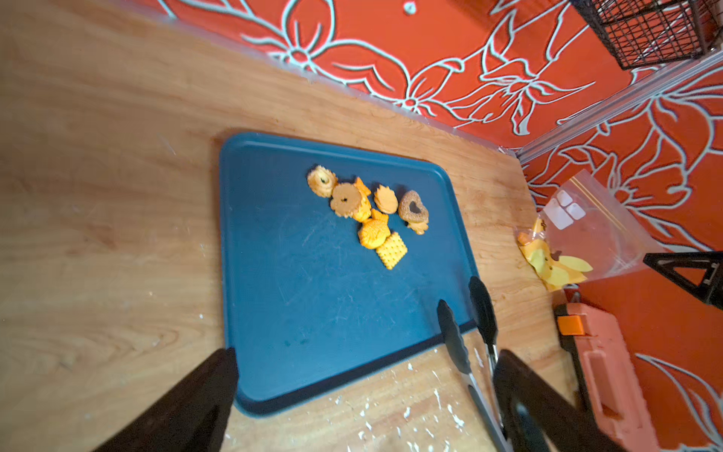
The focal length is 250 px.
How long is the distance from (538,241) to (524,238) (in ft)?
0.090

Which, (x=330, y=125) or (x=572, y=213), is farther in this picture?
(x=572, y=213)

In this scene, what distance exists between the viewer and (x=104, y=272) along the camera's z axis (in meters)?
0.200

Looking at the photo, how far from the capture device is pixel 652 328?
0.555 metres

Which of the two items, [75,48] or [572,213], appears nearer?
[75,48]

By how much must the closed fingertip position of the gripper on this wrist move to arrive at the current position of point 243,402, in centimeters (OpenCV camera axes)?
(-10.5, 9.6, 11.9)

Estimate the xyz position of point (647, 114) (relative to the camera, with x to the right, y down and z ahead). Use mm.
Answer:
(638, -219, 571)

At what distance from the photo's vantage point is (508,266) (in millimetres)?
521

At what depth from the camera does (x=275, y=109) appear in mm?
340

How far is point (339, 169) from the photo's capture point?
0.360m

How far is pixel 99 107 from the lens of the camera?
0.235 metres

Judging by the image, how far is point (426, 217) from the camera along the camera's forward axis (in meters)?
0.385

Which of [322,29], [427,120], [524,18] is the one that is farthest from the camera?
[427,120]

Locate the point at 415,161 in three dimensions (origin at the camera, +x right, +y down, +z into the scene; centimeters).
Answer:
(8.6, -9.4, 44.5)

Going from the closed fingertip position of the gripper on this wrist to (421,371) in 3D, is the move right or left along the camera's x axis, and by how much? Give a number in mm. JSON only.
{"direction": "right", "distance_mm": 72}

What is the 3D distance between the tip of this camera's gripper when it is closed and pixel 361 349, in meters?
0.212

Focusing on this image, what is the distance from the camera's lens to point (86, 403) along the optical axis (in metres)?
0.175

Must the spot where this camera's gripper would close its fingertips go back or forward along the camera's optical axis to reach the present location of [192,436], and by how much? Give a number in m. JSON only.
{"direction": "back", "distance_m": 0.019}

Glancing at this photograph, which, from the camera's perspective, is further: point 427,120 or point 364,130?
point 427,120

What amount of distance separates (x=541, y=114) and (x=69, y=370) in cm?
85.8

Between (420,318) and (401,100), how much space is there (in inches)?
15.33

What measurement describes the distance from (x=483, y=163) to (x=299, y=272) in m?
0.517

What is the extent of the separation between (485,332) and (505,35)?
0.452m

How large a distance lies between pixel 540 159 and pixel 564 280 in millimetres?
390

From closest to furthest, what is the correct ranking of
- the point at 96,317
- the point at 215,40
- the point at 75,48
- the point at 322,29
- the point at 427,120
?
the point at 96,317 → the point at 75,48 → the point at 215,40 → the point at 322,29 → the point at 427,120

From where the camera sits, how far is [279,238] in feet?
0.916

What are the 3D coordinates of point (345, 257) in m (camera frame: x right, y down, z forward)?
(-0.025, 0.046, 0.315)
